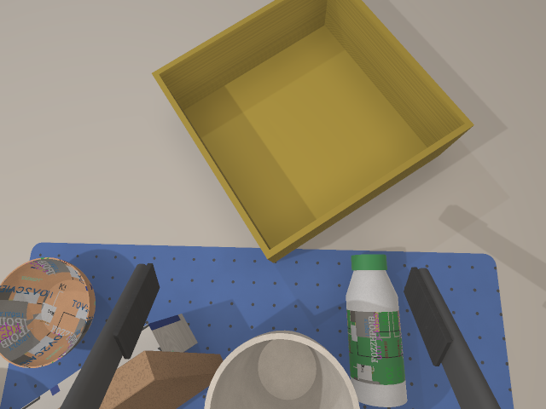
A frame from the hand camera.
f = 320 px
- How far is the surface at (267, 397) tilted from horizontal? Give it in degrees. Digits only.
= 78
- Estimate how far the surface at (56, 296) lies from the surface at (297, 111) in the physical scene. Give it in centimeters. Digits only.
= 30.3
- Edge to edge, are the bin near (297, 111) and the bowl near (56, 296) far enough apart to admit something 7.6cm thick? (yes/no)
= Yes
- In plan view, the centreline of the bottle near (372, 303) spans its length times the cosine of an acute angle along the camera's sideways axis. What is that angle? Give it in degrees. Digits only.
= 90
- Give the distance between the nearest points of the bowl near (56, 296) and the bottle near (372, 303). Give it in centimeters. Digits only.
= 21.9
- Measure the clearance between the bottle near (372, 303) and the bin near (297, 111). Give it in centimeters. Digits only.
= 3.3
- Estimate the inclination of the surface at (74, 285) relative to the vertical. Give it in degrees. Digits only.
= 89
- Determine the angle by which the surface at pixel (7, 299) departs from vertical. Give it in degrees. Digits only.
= 21
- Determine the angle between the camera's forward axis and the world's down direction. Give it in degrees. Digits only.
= 14
